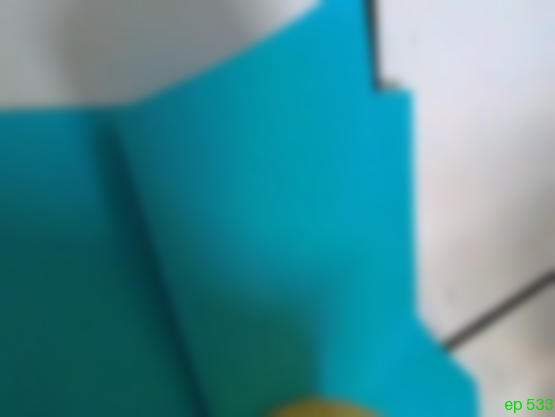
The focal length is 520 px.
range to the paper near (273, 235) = 7.8 cm
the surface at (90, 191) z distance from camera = 6.2 cm
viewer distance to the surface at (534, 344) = 15.7 cm
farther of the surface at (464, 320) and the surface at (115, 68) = the surface at (464, 320)
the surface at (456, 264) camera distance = 12.1 cm
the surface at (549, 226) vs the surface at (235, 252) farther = the surface at (549, 226)
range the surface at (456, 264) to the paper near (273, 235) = 6.2 cm
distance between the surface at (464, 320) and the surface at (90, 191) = 9.9 cm
